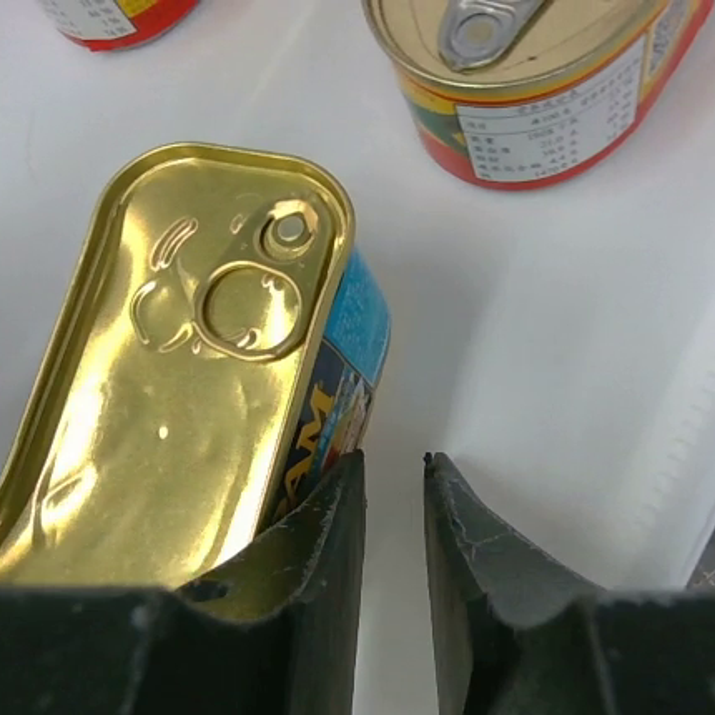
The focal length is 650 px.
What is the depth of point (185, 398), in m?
0.12
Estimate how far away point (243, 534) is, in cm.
11.0
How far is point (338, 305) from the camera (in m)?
0.12
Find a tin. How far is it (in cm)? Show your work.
Location: (210, 373)
Edge pixels: (52, 339), (340, 452)
Apparent span = sqrt((340 - 52)^2 + (452 - 339)^2) = 309 px
Actual span ≈ 5.9 cm
Distance = focal length * actual span / apparent span = 650 * 5.9 / 309 = 12.4 cm
